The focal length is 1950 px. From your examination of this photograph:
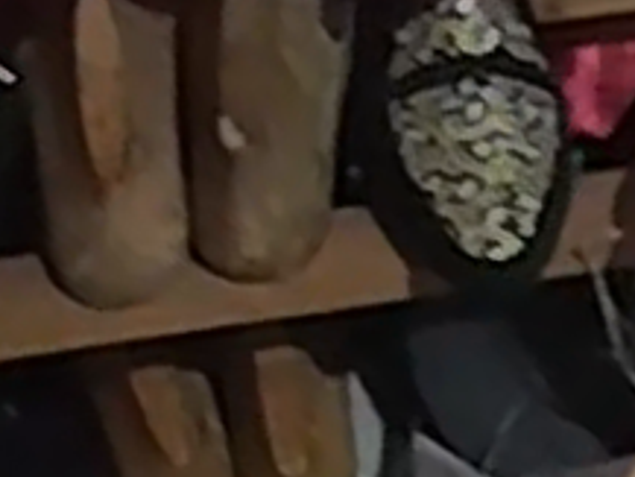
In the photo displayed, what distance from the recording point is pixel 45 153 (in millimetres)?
805

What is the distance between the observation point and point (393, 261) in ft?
2.71

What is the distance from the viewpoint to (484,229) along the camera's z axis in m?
0.76

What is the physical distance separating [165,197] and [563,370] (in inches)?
10.18

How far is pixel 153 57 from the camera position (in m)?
0.82

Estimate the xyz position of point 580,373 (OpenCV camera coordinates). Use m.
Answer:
(0.128, 0.065, 0.946)

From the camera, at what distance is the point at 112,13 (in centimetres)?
80.8

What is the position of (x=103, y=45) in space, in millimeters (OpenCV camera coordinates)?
(-86, -78, 790)

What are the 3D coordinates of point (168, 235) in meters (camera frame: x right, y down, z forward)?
(-0.060, -0.001, 0.783)

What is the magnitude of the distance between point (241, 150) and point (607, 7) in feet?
0.84

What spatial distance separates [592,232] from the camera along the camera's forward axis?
2.641 ft

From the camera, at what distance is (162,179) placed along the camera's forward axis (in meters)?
0.79

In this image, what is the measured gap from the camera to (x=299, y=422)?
928 millimetres

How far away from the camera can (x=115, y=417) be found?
92.2cm

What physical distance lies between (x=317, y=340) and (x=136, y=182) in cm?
22.0
